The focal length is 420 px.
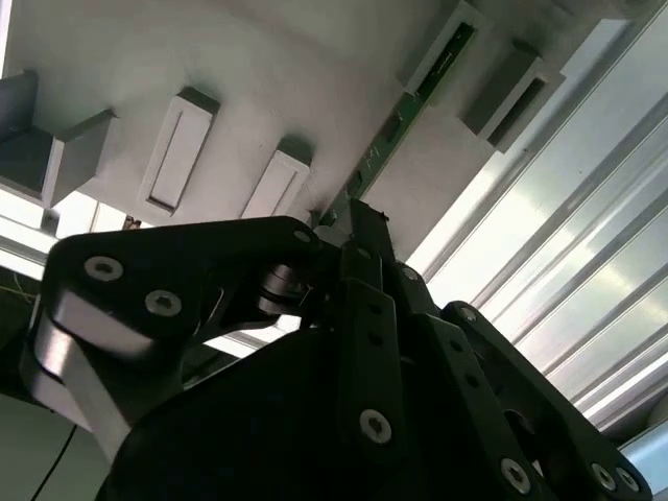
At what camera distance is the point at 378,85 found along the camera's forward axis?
7.02 inches

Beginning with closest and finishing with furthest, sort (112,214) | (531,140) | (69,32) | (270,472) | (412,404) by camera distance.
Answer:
(270,472), (412,404), (69,32), (531,140), (112,214)

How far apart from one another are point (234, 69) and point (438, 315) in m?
0.13

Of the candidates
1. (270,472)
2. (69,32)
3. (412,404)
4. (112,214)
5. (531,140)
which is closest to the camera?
(270,472)

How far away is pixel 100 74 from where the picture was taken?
17.6 centimetres

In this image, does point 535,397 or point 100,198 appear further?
point 100,198

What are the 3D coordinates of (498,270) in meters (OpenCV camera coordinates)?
(0.096, 0.014, 0.240)

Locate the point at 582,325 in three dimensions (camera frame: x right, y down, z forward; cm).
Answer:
(15.9, 4.9, 26.0)

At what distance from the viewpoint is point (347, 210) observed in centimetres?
16.2

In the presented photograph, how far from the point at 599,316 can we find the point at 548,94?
0.542 ft

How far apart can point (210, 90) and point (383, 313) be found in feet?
0.44

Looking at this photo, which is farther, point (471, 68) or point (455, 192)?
point (455, 192)

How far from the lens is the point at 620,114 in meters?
0.19

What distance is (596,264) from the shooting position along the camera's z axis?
23.6 centimetres

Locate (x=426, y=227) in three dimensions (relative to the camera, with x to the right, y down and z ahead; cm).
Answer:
(4.9, -1.1, 21.7)

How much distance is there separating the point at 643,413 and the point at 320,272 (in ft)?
1.03

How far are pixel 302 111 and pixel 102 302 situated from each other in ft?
0.45

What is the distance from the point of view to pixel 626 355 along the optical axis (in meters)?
0.28

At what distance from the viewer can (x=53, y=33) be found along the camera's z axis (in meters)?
0.17

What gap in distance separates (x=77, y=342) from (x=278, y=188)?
0.13 meters

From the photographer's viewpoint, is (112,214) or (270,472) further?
(112,214)

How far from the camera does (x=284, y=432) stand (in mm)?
66

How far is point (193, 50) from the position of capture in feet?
0.56
